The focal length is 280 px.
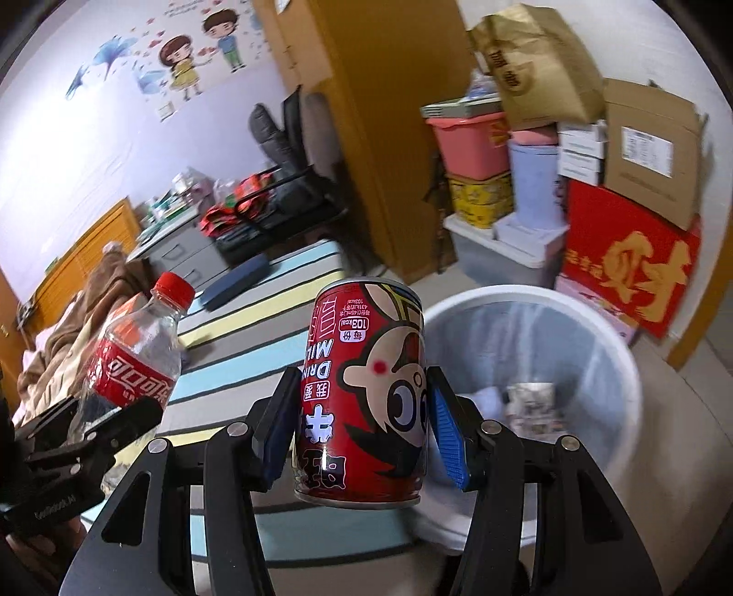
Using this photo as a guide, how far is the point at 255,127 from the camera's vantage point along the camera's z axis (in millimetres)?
770

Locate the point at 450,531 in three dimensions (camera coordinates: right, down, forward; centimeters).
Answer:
(5.7, 14.3, 12.8)

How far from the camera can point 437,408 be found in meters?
0.091

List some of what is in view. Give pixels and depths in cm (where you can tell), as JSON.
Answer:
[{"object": "white trash bin", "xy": [609, 349]}, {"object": "red milk-drink can", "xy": [364, 390], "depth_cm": 8.5}]

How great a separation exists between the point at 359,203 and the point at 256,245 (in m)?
0.406

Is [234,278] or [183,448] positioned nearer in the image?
[183,448]

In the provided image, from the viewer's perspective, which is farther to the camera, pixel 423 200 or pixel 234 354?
pixel 423 200

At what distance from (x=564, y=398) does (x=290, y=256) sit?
0.476m

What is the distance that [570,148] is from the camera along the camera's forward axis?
0.440 metres

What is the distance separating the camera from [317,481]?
7.5 centimetres

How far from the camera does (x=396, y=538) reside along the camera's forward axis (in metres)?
0.141

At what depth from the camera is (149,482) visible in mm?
47

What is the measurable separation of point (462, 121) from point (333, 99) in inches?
15.67

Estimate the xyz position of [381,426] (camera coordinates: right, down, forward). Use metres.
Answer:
(0.007, 0.037, 0.080)

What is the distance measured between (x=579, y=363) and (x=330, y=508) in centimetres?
27.1

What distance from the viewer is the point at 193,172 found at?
46.02 inches

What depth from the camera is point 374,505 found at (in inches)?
2.76

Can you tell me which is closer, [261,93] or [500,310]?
[500,310]
